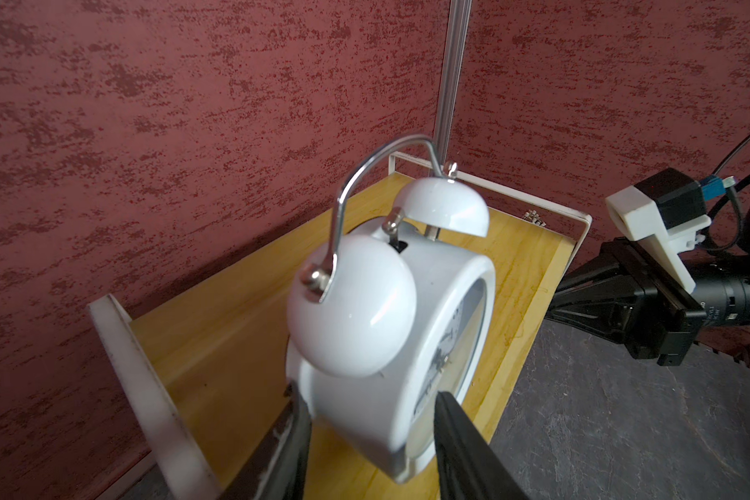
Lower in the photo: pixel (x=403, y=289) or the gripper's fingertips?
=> the gripper's fingertips
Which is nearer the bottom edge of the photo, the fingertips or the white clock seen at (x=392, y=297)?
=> the fingertips
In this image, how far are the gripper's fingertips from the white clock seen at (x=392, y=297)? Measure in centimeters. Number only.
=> 4.9
